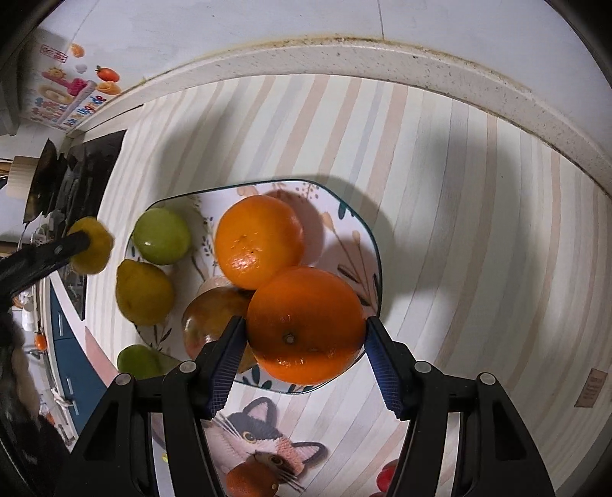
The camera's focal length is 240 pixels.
From the camera's viewpoint, the closer of point (352, 301) and point (194, 162) is point (352, 301).
In camera coordinates, point (262, 202) has a depth of 143 mm.
When point (212, 306) and point (381, 98) are compared by camera distance, the farther is point (381, 98).
In camera coordinates, point (428, 267) has a depth of 155 mm.
The picture puts point (283, 243) at a depth of 138 mm.
